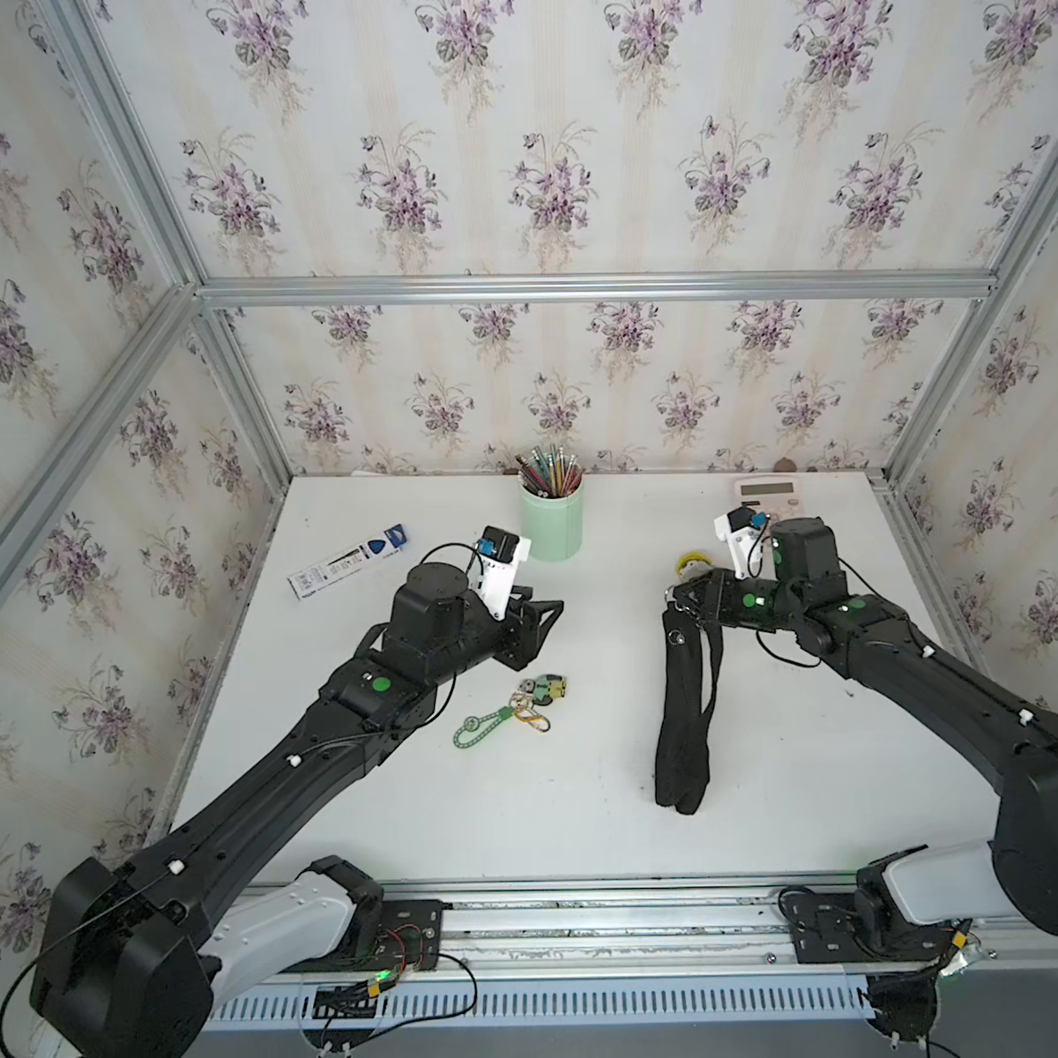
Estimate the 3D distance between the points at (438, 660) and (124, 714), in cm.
51.7
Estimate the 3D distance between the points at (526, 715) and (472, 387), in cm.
57.3
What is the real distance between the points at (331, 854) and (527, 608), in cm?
33.5
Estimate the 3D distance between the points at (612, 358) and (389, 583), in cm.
53.6
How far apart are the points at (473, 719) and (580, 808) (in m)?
0.196
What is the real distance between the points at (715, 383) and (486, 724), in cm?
69.3
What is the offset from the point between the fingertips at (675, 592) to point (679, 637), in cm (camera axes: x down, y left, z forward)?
5.6, -0.1, -2.2
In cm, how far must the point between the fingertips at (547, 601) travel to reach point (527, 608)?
8.4
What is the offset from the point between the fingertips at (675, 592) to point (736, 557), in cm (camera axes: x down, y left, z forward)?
-5.0, -6.0, -8.0
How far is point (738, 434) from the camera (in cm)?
121.3
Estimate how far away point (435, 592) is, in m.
0.578
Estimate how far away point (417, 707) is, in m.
0.566
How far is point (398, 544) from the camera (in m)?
1.115
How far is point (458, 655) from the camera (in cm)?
63.5
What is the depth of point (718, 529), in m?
0.809
